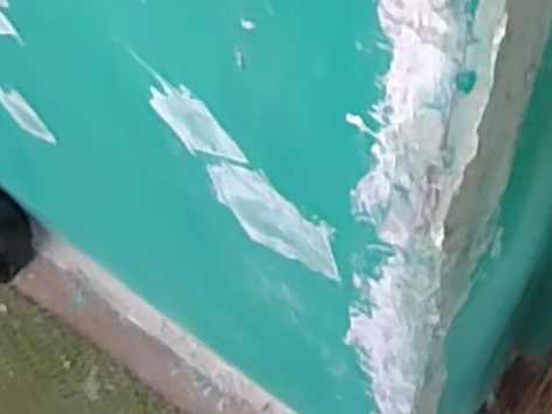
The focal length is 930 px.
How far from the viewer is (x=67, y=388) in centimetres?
150.4

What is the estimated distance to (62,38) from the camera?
2.580ft

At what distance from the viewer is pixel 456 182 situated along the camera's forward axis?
0.512 metres

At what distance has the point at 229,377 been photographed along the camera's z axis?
149.0cm

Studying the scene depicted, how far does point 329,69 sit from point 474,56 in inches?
4.46

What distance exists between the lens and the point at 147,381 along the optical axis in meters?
1.483

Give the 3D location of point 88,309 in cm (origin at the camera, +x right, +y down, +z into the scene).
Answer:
(-30.8, 16.9, 156.0)

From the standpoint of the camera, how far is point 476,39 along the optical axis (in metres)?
0.397

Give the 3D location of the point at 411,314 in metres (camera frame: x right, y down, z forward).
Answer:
(0.108, 0.085, 0.728)

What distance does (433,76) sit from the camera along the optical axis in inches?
17.41

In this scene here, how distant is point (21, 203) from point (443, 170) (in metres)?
1.164

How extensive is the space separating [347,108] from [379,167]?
49 millimetres

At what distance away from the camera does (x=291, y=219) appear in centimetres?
75.0

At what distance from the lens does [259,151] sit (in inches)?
27.06

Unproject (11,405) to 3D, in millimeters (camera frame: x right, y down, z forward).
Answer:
(-418, 314, 1505)
